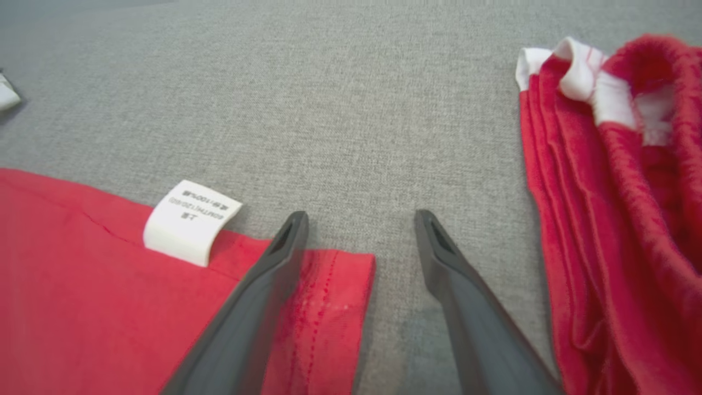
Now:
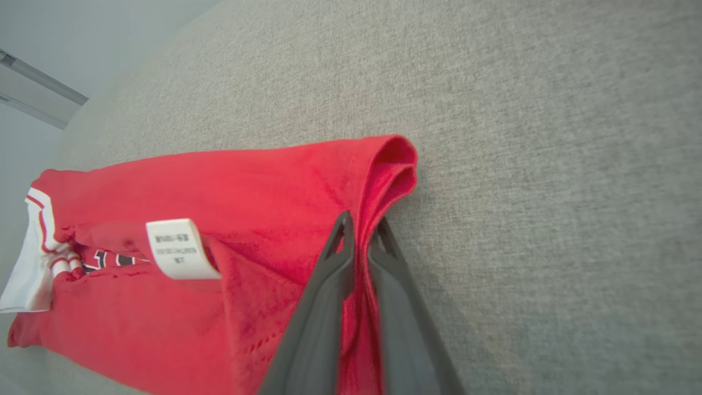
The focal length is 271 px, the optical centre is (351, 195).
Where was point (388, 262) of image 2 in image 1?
on the gripper
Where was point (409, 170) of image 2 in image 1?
moved
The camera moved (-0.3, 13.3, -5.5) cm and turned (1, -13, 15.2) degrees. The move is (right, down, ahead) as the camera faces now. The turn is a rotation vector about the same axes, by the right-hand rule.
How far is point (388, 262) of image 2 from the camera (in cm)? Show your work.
In image 1: it moves with the camera, so can't triangulate
Depth ~ 7.6 cm
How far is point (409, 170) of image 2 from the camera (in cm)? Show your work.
In image 1: it moved, so can't triangulate
Depth ~ 10.0 cm
